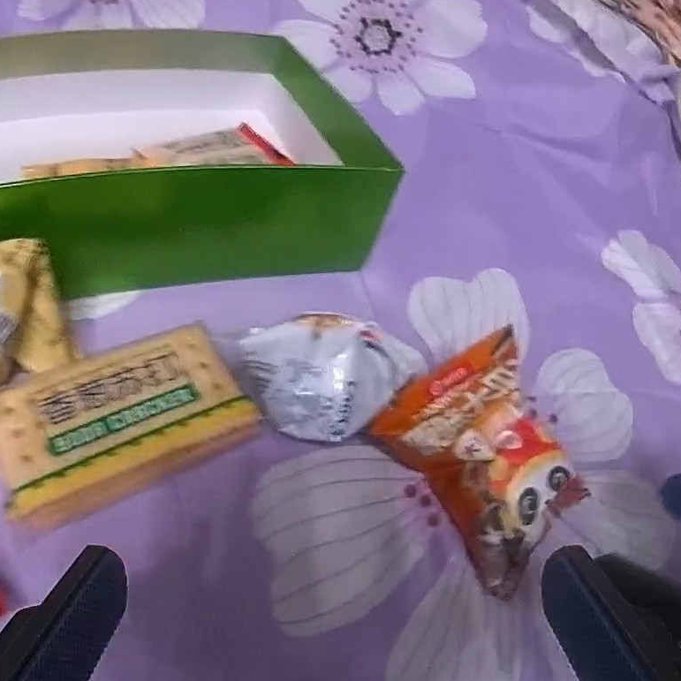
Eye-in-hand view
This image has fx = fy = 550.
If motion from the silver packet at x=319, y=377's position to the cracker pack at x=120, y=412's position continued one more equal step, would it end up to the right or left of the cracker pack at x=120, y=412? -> Left
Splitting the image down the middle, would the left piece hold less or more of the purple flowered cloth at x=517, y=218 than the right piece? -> Less
